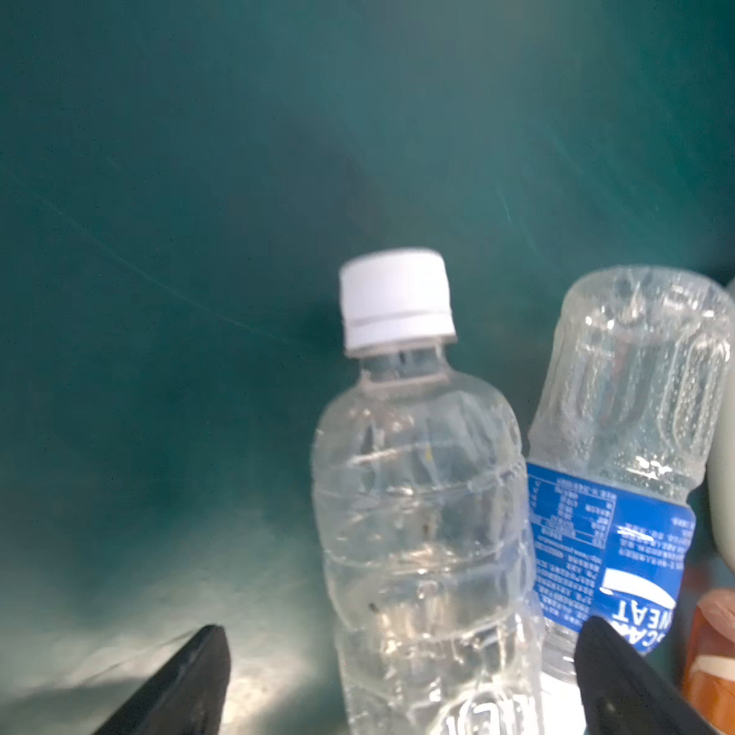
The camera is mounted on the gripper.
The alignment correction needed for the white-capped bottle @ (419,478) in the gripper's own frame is 0.6 centimeters right and 2.5 centimeters up.
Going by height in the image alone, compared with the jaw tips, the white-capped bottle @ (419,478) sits higher.
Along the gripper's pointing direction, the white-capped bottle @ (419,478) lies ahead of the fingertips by 1.8 centimeters.
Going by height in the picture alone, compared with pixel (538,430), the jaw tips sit lower.
